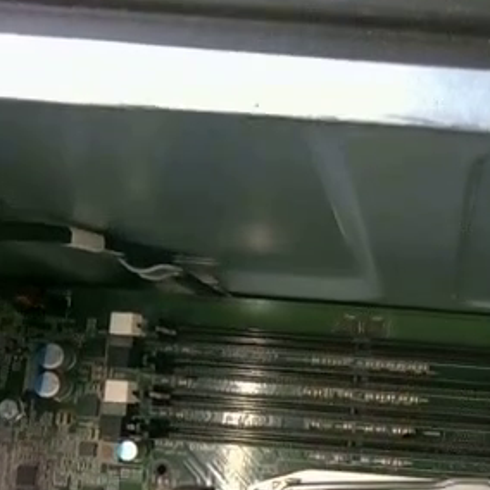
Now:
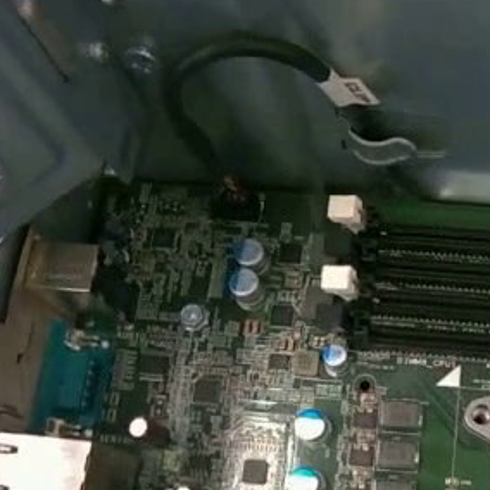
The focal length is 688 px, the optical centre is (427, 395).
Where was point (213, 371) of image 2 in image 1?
[31, 458]
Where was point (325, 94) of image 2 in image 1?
[74, 247]
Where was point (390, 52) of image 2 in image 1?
[118, 225]
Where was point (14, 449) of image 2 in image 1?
out of view
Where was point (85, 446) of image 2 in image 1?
out of view
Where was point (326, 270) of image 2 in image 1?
[109, 384]
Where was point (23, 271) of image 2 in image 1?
out of view
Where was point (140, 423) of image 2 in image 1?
out of view
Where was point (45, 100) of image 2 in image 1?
out of view
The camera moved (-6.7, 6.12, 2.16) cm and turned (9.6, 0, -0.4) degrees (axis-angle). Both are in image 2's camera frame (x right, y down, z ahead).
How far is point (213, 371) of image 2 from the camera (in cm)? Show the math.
Match in image 1: (31, 458)
Lens distortion: small
Corrected for the turn = (31, 458) rotated by (-9.6, 0, 0.4) degrees = (18, 574)
Disparity in y = 574 - 371 = 203 px
Pixels from centre = 574 - 395 = 179 px
Depth = (focal length * move down - pixels from centre * move ahead) / disparity = (688 * 6.12 - 179 * 2.16) / 203 = (4210.56 - 386.64) / 203 = 3823.92 / 203 = 18.8 cm
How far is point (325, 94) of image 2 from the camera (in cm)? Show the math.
Match in image 1: (74, 247)
Lens distortion: small
Corrected for the turn = (74, 247) rotated by (-9.6, 0, 0.4) degrees = (82, 362)
Disparity in y = 362 - 94 = 268 px
Pixels from centre = 362 - 395 = -33 px
Depth = (focal length * move down - pixels from centre * move ahead) / disparity = (688 * 6.12 - (-33) * 2.16) / 268 = (4210.56 - (-71.28)) / 268 = 4281.84 / 268 = 16.0 cm
